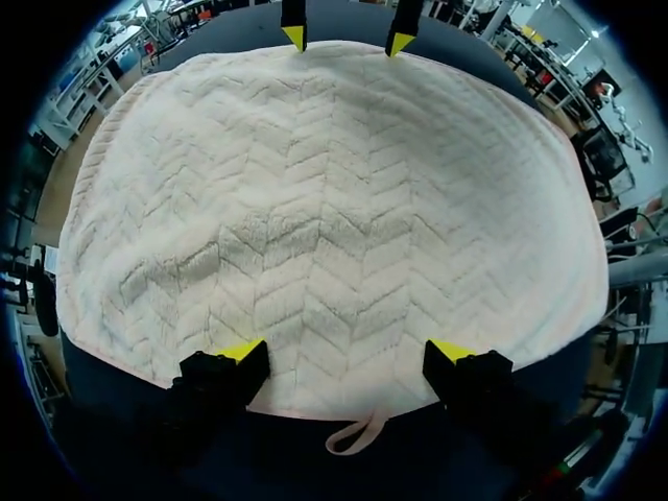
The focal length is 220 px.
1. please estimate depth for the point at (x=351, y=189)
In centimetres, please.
11.6 centimetres from the camera.
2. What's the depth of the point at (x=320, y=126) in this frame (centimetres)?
Roughly 12.1 centimetres from the viewpoint.
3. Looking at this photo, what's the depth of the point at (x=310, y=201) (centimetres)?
Looks like 11.2 centimetres.
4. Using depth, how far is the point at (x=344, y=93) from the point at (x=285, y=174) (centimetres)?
It comes to 8.2 centimetres.
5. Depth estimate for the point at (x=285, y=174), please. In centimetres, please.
About 11.3 centimetres from the camera.
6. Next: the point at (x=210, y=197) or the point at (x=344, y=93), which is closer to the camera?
The point at (x=210, y=197) is closer.
